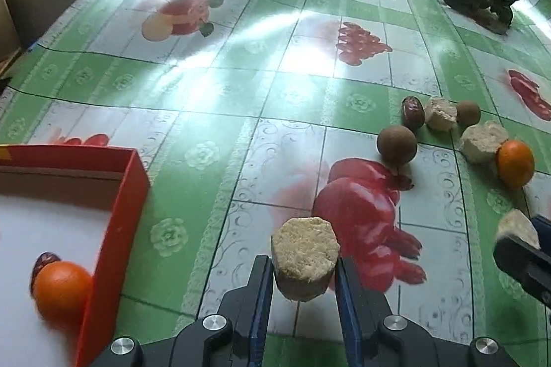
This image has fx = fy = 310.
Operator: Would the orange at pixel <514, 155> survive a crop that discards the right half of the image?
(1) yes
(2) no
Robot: 2
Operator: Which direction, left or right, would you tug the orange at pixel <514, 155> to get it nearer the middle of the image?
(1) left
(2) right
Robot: 1
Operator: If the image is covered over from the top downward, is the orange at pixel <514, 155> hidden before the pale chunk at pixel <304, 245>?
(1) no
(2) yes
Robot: 2
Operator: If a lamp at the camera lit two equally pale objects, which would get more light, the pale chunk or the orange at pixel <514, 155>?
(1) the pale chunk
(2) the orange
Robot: 1
